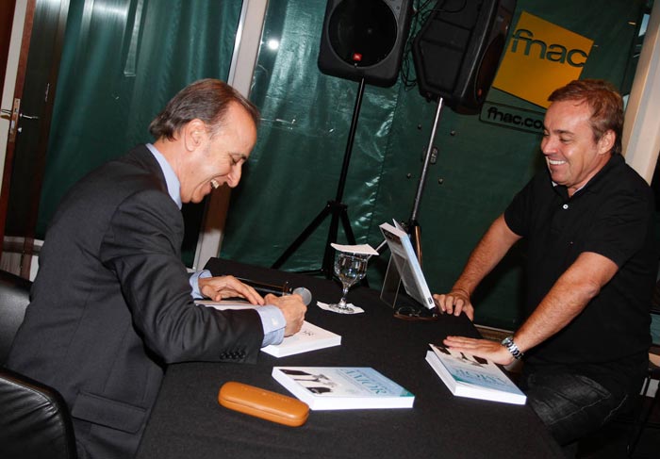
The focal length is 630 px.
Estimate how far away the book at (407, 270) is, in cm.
209.8
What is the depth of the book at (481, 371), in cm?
162.0
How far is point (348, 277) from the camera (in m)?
1.978
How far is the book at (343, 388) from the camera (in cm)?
136.0
